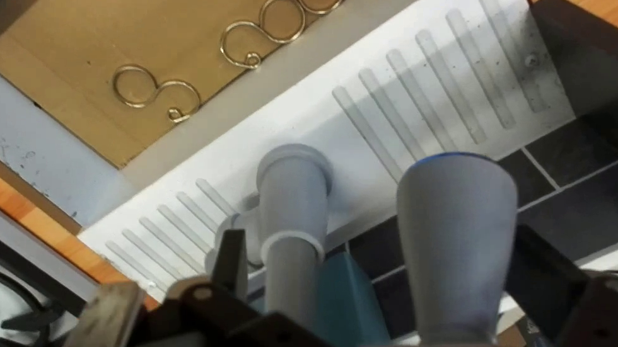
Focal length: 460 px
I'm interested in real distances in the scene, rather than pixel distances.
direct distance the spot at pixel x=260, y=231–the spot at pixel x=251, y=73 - 15.0 cm
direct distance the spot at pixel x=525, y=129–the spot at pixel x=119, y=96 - 29.9 cm
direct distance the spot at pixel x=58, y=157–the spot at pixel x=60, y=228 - 6.3 cm
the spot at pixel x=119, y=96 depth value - 37.2 cm
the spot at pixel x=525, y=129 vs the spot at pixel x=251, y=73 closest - The spot at pixel x=525, y=129
